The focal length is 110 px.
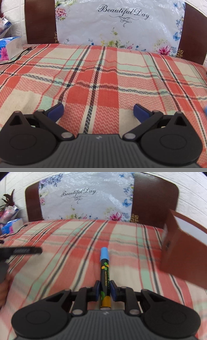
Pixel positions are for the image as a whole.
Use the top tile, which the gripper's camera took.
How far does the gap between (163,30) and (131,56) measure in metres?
0.177

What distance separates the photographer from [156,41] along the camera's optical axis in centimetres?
33.5

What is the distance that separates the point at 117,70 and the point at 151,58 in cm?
14.0

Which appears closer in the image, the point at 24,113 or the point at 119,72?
the point at 24,113

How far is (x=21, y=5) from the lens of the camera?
0.259m

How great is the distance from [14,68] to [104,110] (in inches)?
9.67

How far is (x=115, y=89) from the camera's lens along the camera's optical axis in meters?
0.180

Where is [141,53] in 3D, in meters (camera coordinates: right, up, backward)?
(0.123, 0.094, -0.314)

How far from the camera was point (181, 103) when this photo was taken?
6.43 inches

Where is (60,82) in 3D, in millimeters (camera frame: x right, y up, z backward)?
(-76, 2, -182)

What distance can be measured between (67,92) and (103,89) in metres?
0.059

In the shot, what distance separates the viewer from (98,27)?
32.4 centimetres

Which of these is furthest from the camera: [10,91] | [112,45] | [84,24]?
[112,45]

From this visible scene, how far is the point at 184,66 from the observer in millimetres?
289

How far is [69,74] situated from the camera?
0.660 ft

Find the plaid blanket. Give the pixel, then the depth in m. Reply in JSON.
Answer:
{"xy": [101, 76], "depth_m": 0.204}

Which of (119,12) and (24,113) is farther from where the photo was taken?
(119,12)

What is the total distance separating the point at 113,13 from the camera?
28.8 centimetres
